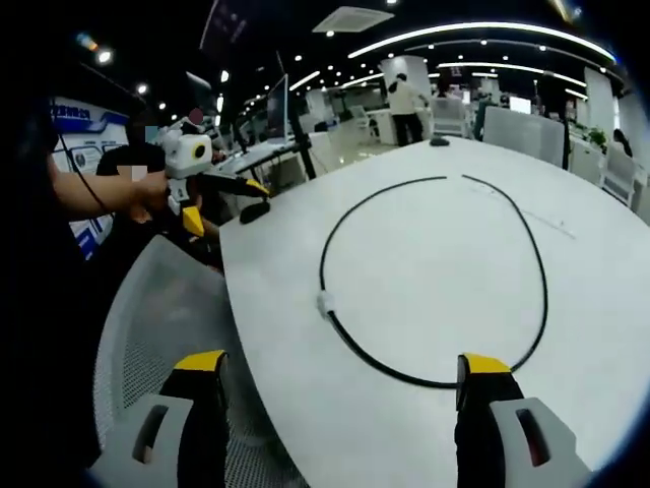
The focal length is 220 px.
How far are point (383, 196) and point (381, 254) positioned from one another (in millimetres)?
216

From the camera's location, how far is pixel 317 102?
15.991ft

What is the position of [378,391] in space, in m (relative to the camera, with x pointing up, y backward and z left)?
(-0.137, -0.179, -0.043)

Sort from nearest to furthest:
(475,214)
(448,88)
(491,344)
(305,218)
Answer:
(491,344), (475,214), (305,218), (448,88)

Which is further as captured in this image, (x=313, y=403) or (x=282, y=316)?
(x=282, y=316)

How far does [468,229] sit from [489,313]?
181 mm

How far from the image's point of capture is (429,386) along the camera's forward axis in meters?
0.167

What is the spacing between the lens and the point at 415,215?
0.406 metres

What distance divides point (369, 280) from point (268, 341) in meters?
0.163

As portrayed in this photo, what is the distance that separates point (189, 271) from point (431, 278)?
0.397m

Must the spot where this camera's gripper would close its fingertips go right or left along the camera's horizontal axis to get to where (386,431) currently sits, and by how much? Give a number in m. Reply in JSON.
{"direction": "right", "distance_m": 0.044}

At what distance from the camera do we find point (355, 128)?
4.591 metres

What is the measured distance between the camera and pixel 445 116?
2.182 meters

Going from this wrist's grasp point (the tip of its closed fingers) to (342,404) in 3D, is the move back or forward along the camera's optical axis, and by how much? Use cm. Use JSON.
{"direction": "forward", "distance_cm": 5.1}

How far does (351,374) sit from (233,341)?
194 mm

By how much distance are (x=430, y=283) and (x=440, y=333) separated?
0.079 m

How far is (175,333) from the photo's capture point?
216 millimetres

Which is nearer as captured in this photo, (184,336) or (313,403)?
(313,403)

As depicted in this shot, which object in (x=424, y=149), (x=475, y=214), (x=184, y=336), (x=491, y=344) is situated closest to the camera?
(x=491, y=344)

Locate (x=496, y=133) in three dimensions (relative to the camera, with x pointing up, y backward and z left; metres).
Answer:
(0.605, -0.731, -0.817)

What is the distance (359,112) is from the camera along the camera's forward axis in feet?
12.889

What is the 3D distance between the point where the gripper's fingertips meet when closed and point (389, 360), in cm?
10.8

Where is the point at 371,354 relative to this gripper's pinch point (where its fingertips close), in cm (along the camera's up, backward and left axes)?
(-4.9, -9.0, -3.6)

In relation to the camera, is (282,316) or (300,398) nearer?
(300,398)

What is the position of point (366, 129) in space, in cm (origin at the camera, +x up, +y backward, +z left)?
(270.8, -413.7, -69.3)

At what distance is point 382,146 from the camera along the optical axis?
3.842m

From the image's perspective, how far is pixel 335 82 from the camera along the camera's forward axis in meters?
4.684
